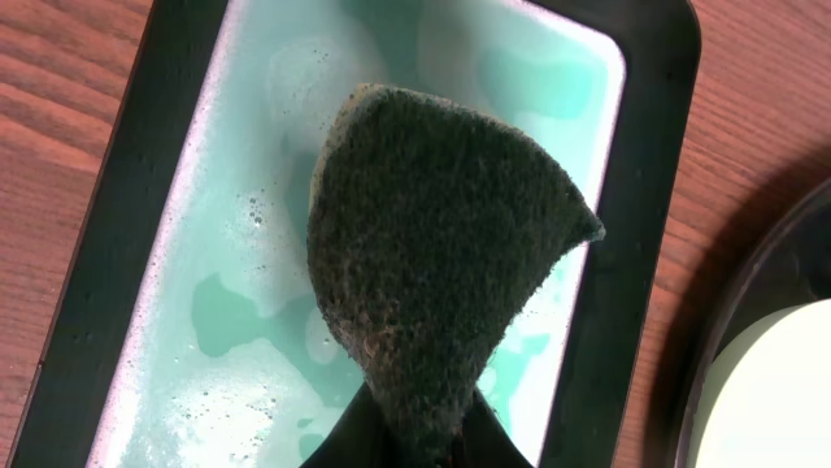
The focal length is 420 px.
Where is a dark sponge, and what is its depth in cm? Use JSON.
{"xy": [451, 213], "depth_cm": 7.2}
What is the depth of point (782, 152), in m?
0.230
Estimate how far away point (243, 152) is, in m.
0.161
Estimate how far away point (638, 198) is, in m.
0.176
